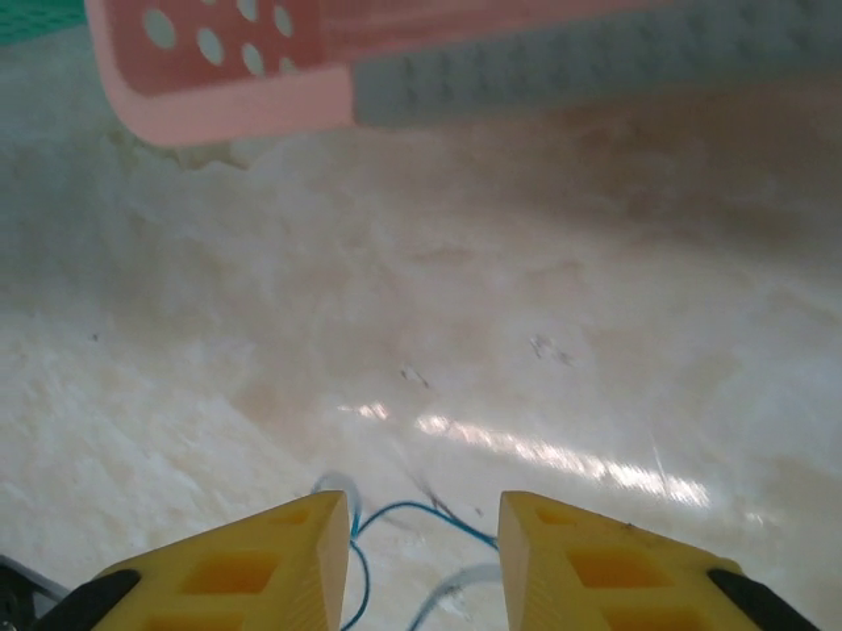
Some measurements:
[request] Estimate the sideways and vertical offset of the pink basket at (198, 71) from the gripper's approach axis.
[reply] left 5.6 cm; up 7.3 cm
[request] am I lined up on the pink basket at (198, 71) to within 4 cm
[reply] no
